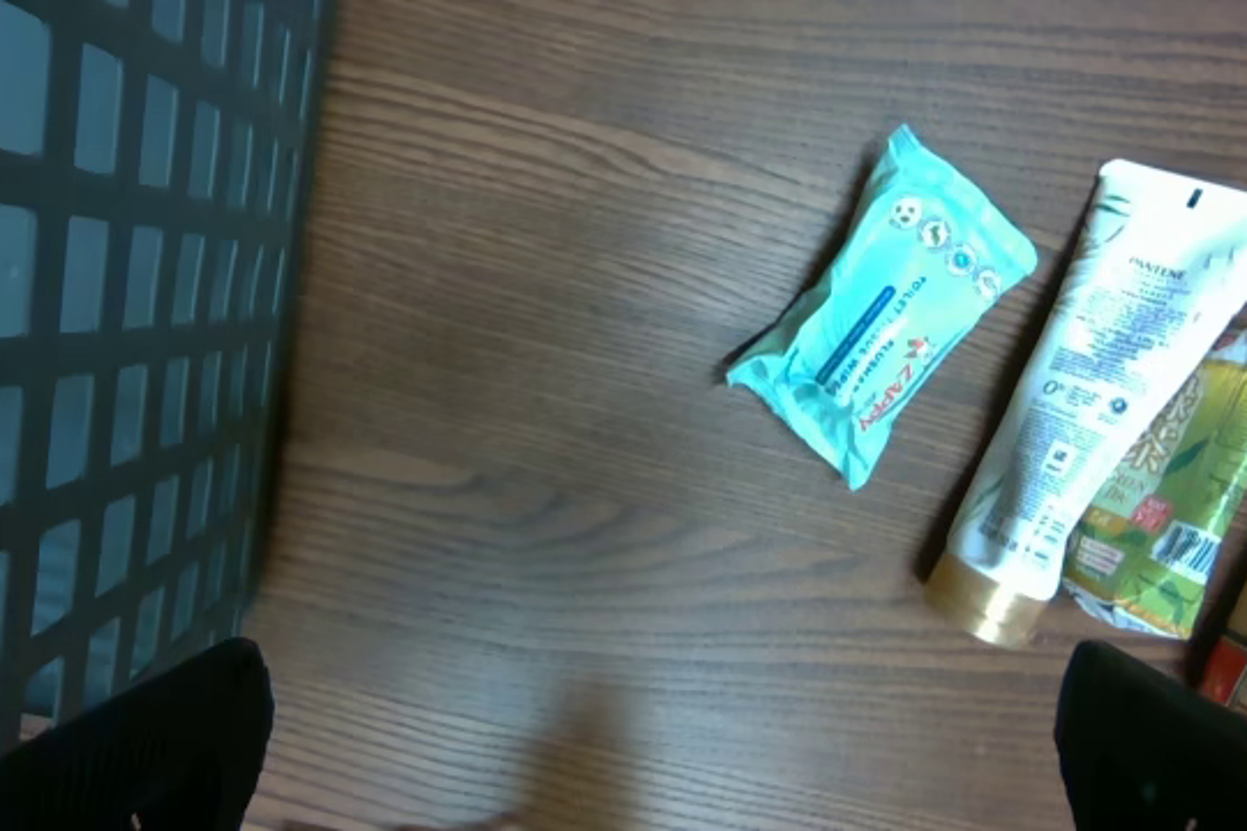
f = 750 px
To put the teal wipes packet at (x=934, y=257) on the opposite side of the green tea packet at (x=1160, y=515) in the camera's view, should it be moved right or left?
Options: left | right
right
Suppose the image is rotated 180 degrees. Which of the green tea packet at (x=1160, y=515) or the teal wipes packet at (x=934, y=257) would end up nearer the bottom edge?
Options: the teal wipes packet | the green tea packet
the teal wipes packet
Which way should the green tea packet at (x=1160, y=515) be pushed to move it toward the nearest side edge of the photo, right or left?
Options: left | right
right
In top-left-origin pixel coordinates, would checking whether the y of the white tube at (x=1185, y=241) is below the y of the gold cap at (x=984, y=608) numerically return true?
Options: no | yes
yes
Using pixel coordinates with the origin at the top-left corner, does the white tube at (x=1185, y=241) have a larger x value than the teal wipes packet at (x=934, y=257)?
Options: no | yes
yes
